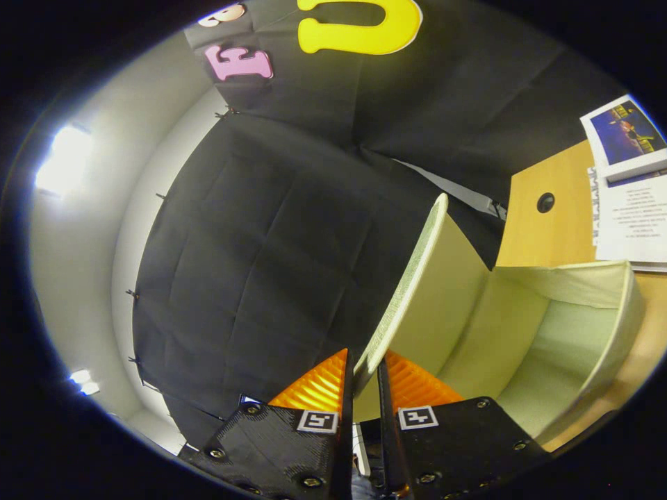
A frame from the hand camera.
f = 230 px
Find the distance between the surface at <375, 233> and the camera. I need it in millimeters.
866

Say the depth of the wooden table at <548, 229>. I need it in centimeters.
32

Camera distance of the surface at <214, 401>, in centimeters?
88

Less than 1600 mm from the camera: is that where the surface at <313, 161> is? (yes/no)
yes

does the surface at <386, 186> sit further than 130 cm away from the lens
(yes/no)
no

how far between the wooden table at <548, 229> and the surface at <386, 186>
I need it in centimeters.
64

